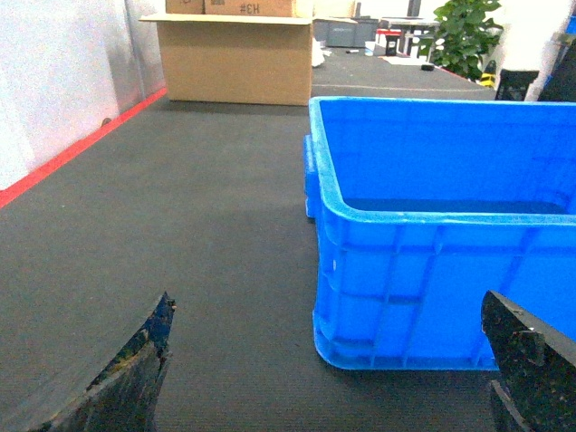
<question>Does pixel x=252, y=170 appear deeper in the image than pixel x=187, y=18?</question>
<answer>No.</answer>
<question>Does pixel x=523, y=276 appear deeper in the image than pixel x=528, y=208?</question>
<answer>No.</answer>
<question>Does pixel x=122, y=247 appear deeper in the image than pixel x=24, y=150?</question>
<answer>No.</answer>
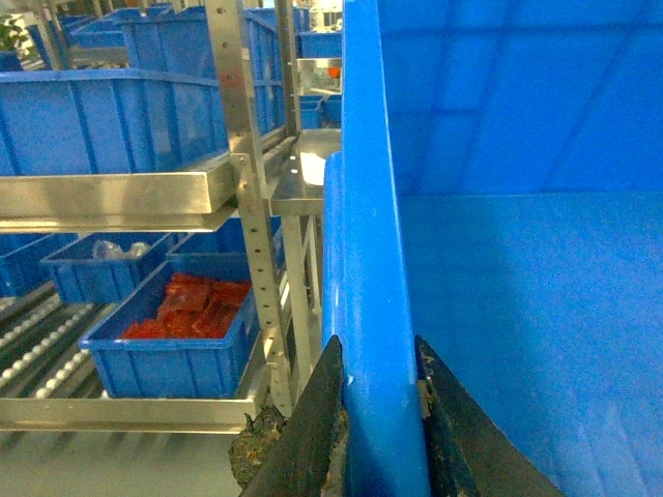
<question>Does pixel x=387, y=186 appear deeper in the image than pixel x=565, y=401?</question>
<answer>No.</answer>
<question>Does pixel x=44, y=269 appear deeper in the image than pixel x=154, y=179?</question>
<answer>Yes.</answer>
<question>Does pixel x=605, y=99 appear deeper in the image than pixel x=105, y=97?</question>
<answer>No.</answer>
